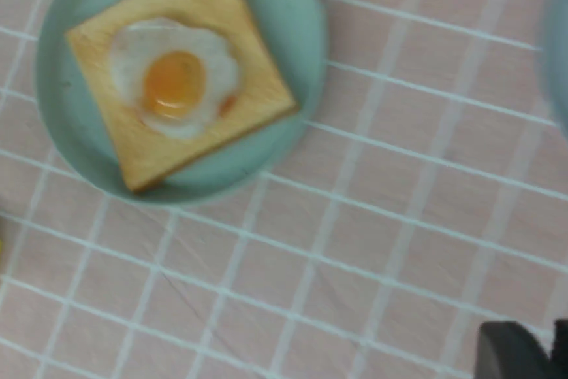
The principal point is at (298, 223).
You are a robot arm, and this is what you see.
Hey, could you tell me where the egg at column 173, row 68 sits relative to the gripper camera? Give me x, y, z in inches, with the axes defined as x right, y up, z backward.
(-3.0, 3.8, -14.5)
